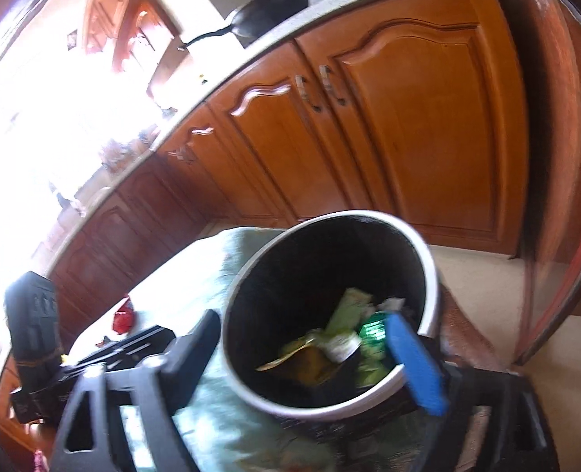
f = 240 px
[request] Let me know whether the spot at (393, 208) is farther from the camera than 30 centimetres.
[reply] Yes
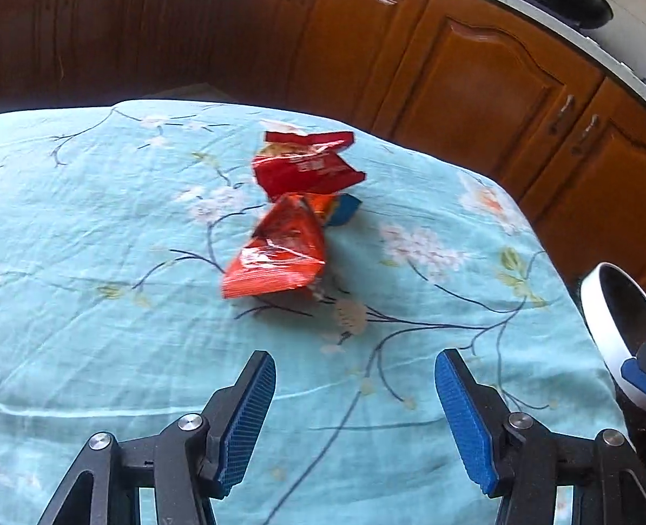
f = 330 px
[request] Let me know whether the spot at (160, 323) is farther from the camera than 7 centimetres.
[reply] Yes
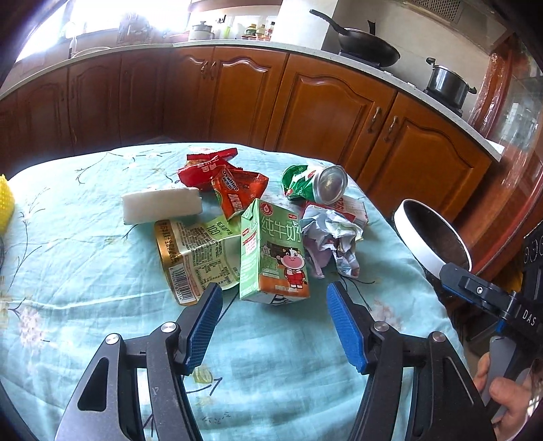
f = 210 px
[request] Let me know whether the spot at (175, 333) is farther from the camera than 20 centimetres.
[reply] No
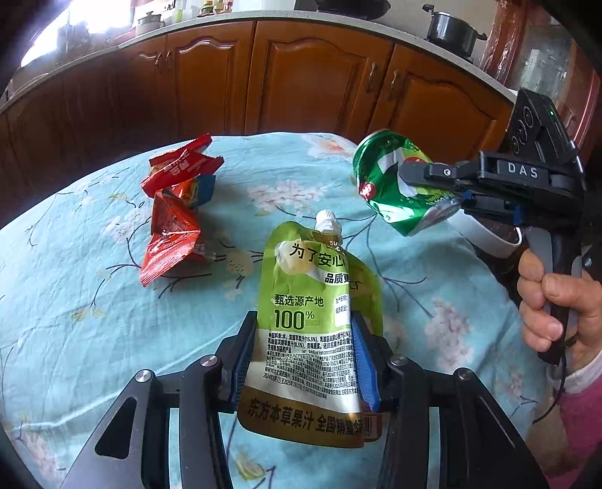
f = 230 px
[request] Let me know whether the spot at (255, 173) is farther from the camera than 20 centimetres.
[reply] Yes
